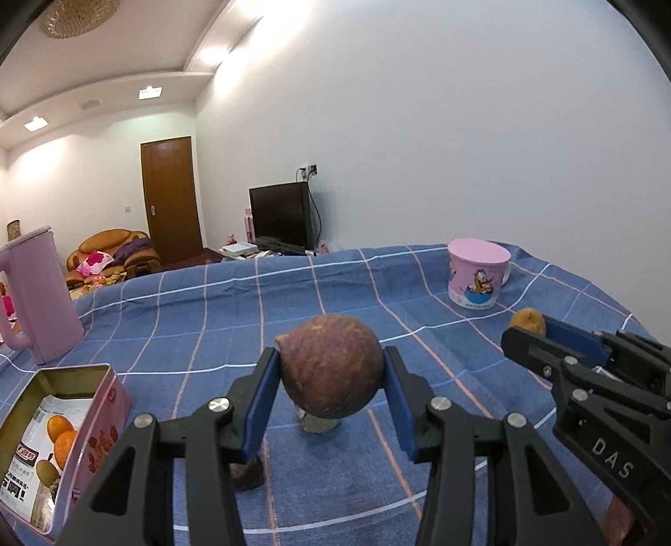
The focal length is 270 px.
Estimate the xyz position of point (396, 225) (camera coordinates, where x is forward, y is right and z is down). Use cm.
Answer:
(131.1, 31.0, -24.1)

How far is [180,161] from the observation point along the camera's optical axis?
11.500ft

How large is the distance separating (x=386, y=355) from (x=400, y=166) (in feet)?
4.099

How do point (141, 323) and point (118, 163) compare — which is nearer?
point (141, 323)

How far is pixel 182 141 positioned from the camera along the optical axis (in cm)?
343.5

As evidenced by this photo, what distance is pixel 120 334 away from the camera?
1.031ft

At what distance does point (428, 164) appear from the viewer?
107.6 centimetres

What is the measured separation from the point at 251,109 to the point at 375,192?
5.499 ft

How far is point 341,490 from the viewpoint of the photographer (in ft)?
0.428

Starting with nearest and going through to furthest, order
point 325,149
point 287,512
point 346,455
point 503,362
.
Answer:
1. point 287,512
2. point 346,455
3. point 503,362
4. point 325,149

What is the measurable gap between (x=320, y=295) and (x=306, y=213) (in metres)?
1.302

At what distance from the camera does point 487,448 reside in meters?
0.059

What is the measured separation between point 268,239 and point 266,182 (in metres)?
0.550

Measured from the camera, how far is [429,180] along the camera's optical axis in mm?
1097

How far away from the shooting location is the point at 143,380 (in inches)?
8.95

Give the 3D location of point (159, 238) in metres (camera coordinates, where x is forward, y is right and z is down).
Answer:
(3.530, -2.780, -0.586)

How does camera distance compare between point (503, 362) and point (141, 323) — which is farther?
point (141, 323)

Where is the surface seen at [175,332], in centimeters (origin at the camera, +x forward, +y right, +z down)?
(32.8, -23.2, 8.5)

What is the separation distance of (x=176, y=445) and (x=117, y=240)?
400.1 centimetres

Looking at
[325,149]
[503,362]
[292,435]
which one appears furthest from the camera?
[325,149]

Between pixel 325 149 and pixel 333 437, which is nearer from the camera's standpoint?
pixel 333 437

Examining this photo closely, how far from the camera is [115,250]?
2.624 m

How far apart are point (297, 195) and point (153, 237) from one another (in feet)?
10.460
